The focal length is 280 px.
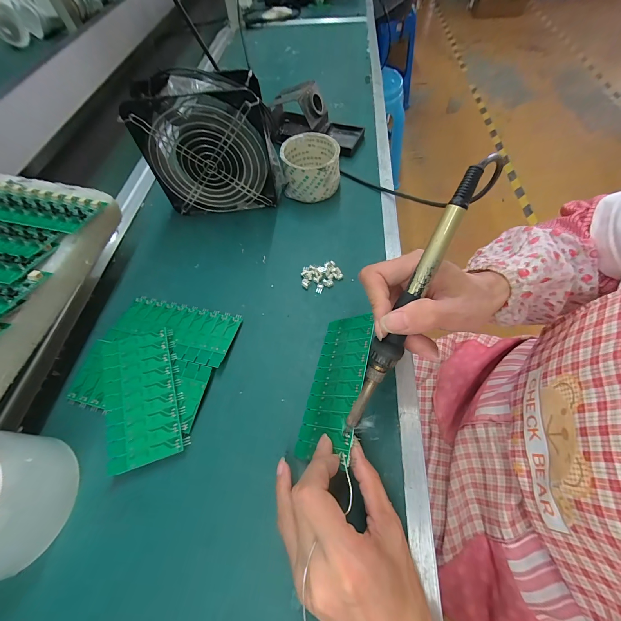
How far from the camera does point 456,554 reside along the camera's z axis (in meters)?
0.32

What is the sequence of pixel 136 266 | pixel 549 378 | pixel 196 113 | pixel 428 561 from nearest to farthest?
pixel 428 561, pixel 549 378, pixel 196 113, pixel 136 266

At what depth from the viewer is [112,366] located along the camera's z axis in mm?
283

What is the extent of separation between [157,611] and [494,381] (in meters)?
0.42

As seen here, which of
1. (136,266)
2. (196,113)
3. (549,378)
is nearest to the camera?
(549,378)

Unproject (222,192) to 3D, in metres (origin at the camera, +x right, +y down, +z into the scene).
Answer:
(-0.121, -0.164, 0.392)

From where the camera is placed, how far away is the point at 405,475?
0.24m

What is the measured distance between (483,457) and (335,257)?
299 millimetres

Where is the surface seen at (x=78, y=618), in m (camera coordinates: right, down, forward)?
(-0.168, 0.223, 0.206)

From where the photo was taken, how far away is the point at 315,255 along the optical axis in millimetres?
369

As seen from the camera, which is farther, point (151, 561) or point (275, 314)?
point (275, 314)

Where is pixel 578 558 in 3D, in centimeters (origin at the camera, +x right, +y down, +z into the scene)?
(20.2, 18.7, 21.3)

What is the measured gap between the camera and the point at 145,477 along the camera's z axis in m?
0.25

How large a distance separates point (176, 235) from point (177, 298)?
11.8 cm

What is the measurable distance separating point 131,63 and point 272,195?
84.6cm

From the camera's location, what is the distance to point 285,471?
8.73 inches

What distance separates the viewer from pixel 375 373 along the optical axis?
20.4cm

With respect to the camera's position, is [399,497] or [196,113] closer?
[399,497]

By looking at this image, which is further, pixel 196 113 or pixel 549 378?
pixel 196 113

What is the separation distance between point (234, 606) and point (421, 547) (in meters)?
0.14

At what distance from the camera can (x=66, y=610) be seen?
0.21 m

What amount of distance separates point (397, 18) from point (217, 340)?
7.107 feet

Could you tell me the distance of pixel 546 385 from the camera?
0.25 meters
